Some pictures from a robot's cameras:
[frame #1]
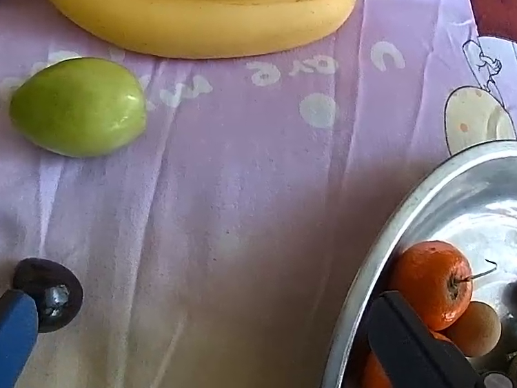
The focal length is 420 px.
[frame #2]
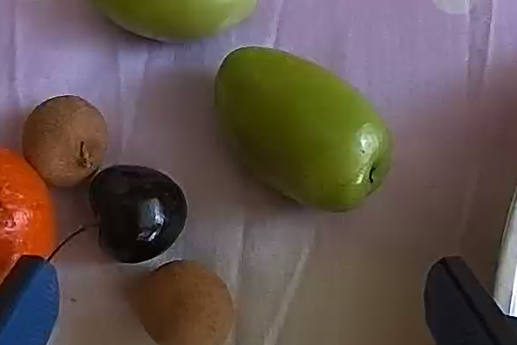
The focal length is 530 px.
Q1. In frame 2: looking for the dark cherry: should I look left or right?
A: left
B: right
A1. A

